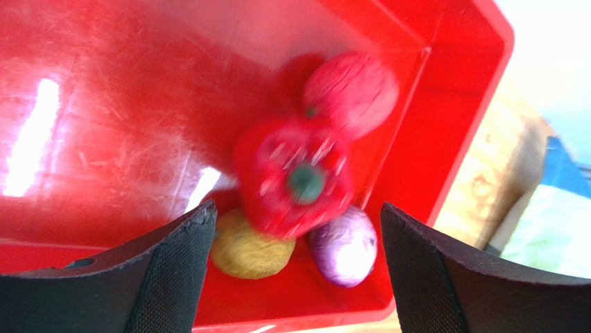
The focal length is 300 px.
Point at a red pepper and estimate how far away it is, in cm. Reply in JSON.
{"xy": [292, 150], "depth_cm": 18.4}
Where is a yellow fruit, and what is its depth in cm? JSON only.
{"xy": [251, 256], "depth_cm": 22.1}
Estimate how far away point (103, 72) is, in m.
0.18
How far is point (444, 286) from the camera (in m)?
0.08
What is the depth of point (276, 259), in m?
0.23
